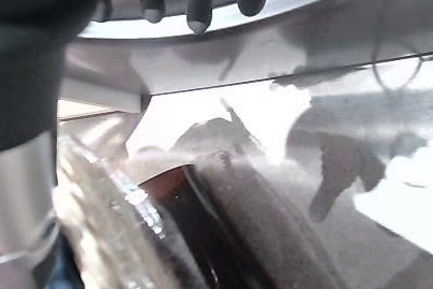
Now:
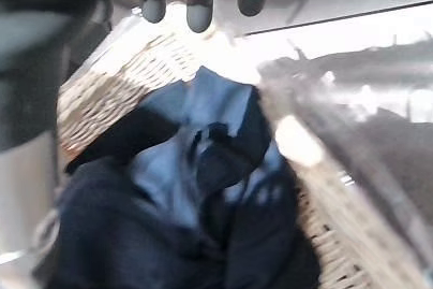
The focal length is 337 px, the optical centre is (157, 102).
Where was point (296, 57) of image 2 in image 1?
[227, 117]
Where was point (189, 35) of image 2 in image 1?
hidden
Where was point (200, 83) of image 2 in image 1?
hidden
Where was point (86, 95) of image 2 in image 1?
out of view
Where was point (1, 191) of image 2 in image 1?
on the gripper
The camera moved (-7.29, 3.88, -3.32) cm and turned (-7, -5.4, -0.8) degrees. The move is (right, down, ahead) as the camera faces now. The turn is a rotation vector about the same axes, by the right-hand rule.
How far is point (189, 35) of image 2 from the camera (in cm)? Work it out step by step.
Same point in image 1: hidden, so can't triangulate
Depth ≈ 24.5 cm
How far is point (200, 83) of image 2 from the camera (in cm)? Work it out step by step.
Same point in image 1: hidden, so can't triangulate
Depth ≈ 20.8 cm
